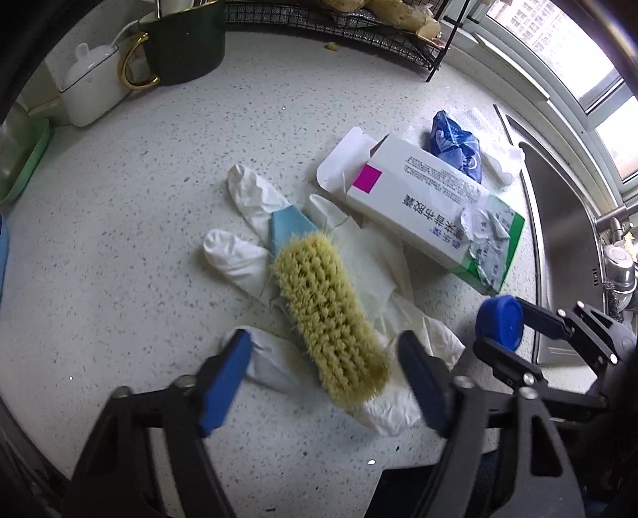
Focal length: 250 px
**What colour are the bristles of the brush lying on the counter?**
The bristles are yellow.

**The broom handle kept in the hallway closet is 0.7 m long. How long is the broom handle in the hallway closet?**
0.7 m

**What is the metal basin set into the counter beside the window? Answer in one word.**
Sink

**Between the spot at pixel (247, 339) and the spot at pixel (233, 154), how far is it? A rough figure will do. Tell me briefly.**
That's roughly 12 cm.

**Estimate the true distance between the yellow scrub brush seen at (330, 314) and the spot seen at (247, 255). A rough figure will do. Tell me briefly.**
About 6 cm, straight-line.

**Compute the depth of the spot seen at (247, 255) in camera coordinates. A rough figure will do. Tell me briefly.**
13 cm or so.

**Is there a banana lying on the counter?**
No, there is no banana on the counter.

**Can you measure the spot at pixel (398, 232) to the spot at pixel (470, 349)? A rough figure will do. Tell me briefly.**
Straight line: 11 cm.

